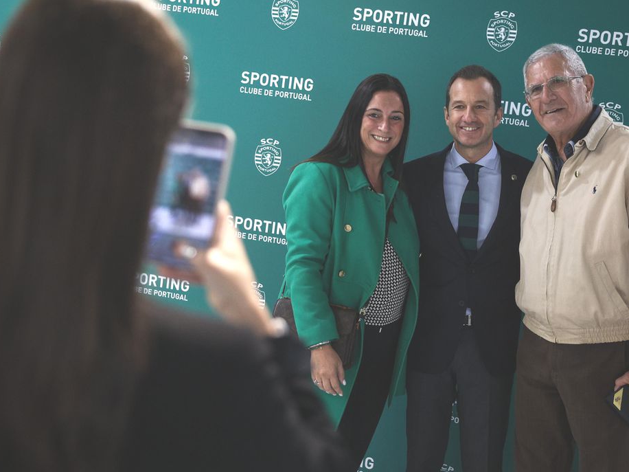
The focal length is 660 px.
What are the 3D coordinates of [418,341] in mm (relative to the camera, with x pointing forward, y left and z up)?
(2622, -416, -420)

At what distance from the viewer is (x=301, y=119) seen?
3.31 m

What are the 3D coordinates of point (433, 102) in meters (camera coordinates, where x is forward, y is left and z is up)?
(3.10, -0.57, 0.63)

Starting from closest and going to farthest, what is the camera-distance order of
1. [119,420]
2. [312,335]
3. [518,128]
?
[119,420]
[312,335]
[518,128]

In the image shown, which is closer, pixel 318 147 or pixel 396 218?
pixel 396 218

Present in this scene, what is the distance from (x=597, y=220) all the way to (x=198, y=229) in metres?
1.81

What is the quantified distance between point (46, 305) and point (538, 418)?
2284 millimetres

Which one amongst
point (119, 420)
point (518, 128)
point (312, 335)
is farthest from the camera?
point (518, 128)

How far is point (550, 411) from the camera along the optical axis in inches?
98.7

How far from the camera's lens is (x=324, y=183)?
99.2 inches

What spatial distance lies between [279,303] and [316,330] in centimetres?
26

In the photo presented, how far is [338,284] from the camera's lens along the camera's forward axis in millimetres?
2516

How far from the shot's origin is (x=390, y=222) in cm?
257

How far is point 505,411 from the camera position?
261 centimetres

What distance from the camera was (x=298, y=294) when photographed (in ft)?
8.10

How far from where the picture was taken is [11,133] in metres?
0.66

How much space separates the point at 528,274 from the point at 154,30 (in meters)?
2.04

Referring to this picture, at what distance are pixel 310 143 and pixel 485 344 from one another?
1365mm

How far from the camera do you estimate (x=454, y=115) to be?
105 inches

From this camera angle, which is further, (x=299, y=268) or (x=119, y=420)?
(x=299, y=268)

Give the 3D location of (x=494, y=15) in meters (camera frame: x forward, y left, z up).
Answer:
(3.00, -0.83, 1.02)

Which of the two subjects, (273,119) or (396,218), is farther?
(273,119)

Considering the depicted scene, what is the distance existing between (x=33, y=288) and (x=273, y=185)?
2.77m
